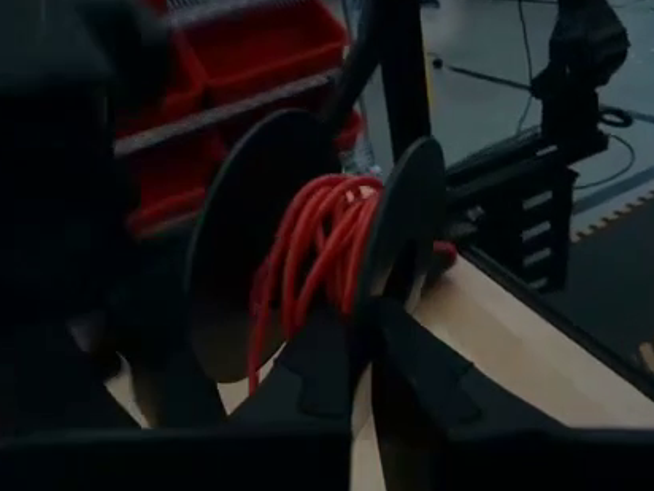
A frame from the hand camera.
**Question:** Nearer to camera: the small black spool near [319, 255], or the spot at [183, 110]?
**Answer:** the small black spool near [319, 255]

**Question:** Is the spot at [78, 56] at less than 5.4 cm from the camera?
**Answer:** no

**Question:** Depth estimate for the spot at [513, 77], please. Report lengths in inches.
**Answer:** 133.4 in

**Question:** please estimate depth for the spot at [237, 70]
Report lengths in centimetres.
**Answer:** 187.3 cm

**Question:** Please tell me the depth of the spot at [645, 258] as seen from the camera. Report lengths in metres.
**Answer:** 1.652 m

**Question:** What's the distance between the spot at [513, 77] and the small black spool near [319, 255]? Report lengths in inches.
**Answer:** 144.8 in

